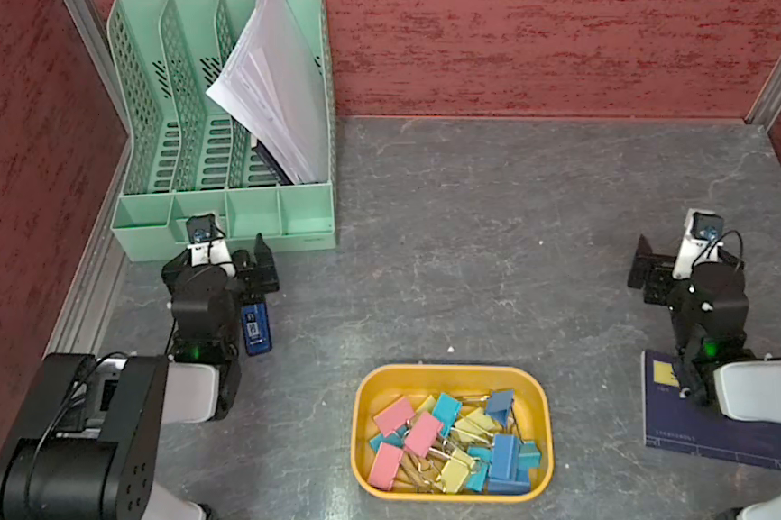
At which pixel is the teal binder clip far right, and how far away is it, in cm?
(445, 413), 84.2 cm
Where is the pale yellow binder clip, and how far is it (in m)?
(473, 427), 0.847 m
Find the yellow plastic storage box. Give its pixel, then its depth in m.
(533, 385), 0.847 m
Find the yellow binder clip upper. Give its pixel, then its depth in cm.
(454, 473), 80.4 cm
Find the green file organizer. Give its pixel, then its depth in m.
(188, 159), 1.111 m
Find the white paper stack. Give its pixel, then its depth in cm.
(273, 80), 95.6 cm
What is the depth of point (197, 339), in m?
0.723
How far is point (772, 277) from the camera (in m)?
1.031
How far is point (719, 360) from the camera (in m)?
0.750
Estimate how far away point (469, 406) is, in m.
0.869
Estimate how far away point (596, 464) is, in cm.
84.7
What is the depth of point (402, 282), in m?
1.019
